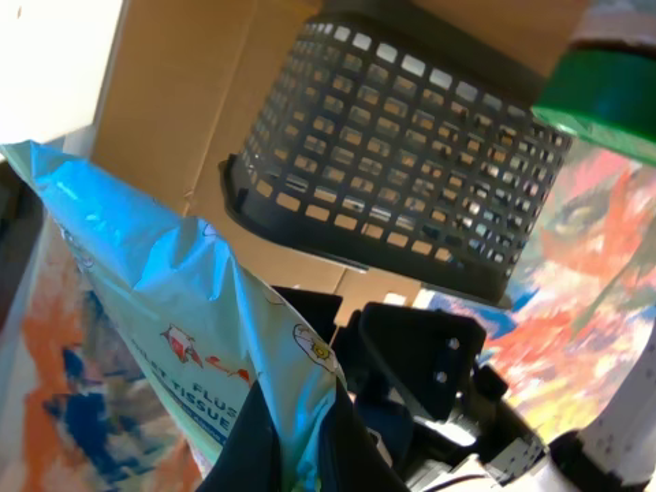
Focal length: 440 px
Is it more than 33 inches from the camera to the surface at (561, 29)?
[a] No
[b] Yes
a
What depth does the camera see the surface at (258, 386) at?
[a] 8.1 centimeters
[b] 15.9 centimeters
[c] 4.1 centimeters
a
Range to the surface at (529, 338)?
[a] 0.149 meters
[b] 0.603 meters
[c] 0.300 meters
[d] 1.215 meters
d
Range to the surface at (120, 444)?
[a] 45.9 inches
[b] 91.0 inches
a
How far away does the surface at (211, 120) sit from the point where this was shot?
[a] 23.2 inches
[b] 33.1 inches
b
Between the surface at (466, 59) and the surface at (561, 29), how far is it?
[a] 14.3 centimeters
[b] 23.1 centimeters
a
